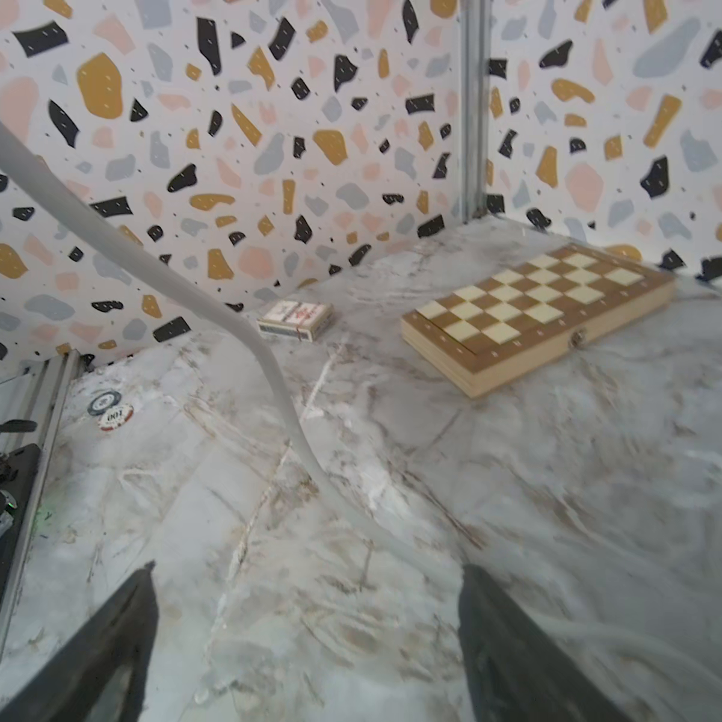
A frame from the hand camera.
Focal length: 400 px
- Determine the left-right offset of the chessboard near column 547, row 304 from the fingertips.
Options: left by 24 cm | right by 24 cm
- right by 24 cm
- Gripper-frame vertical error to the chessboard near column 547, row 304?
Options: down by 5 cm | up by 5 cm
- down by 5 cm
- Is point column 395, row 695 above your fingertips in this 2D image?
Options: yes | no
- no
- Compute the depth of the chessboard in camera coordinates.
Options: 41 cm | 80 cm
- 41 cm
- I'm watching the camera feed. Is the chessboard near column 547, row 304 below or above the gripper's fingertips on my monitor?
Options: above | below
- above
